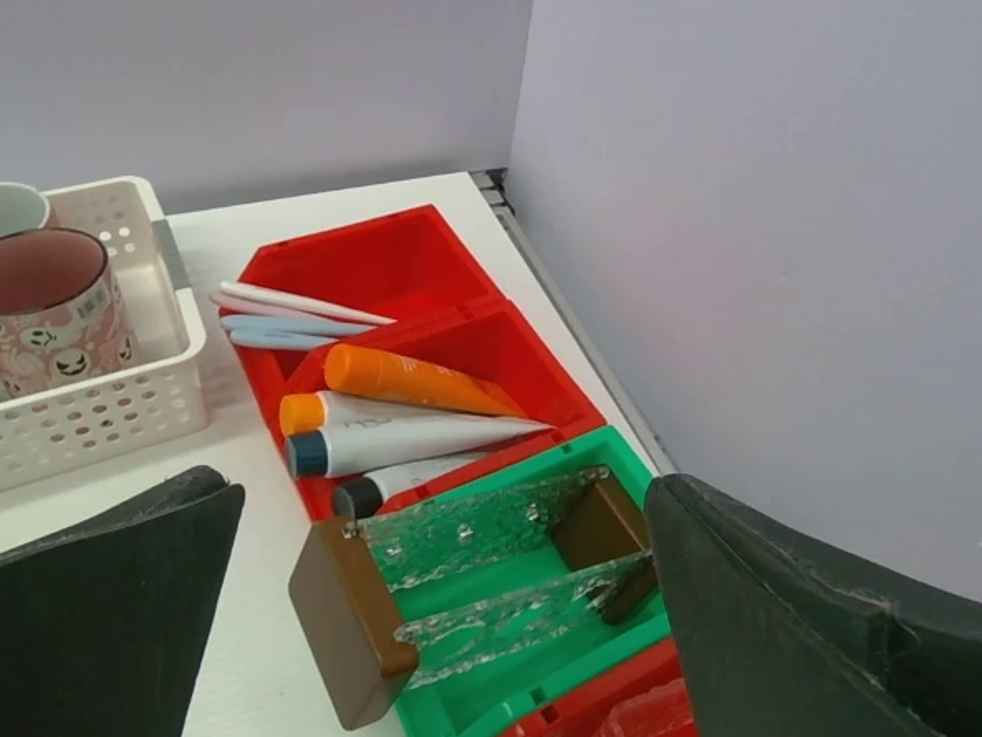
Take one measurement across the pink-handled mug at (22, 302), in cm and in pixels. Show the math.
Real size ≈ 9.8 cm
Edge pixels: (5, 237), (45, 389)
Size in the image = sqrt((45 - 5)^2 + (389 - 237)^2) = 157 px
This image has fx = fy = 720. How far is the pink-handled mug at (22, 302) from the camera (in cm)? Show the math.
Depth = focal length * real size / size in the image = 720 * 9.8 / 157 = 44.9 cm
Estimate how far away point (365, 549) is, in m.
0.319
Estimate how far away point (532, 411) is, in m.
0.491
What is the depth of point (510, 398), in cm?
51.0
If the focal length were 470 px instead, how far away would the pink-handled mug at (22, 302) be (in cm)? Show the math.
Depth = focal length * real size / size in the image = 470 * 9.8 / 157 = 29.3 cm
